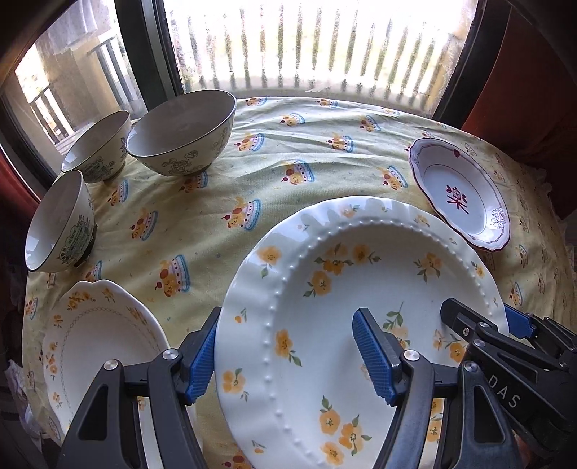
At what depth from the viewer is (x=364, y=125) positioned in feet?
0.919

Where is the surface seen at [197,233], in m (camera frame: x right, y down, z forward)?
(-0.088, -0.018, 0.198)

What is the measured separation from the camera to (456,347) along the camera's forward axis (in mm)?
119

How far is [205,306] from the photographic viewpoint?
17.1cm

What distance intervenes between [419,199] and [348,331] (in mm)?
189

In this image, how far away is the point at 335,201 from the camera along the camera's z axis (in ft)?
0.464

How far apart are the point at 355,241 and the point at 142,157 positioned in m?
0.191

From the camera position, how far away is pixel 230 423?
0.072m

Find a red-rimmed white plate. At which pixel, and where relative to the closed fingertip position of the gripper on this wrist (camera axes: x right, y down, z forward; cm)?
(462,195), offset (23.5, -11.3, 9.9)

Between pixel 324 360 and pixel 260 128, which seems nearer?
pixel 324 360

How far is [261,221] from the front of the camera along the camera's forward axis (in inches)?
7.99

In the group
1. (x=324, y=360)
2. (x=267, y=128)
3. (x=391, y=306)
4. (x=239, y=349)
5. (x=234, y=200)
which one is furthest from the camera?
(x=267, y=128)

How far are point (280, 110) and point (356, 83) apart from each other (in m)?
1.847

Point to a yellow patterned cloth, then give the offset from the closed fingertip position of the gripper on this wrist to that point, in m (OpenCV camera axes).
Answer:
(289, 152), offset (-0.002, -0.155, 0.117)

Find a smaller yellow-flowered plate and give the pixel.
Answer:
[101,339]

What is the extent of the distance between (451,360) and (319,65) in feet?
6.720

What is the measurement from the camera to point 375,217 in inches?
5.50

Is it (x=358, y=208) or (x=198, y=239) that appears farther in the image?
(x=198, y=239)

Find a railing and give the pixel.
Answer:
(307,43)

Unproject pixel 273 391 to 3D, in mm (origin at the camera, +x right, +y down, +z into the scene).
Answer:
(-8, 62, 84)

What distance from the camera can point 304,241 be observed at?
0.406 ft
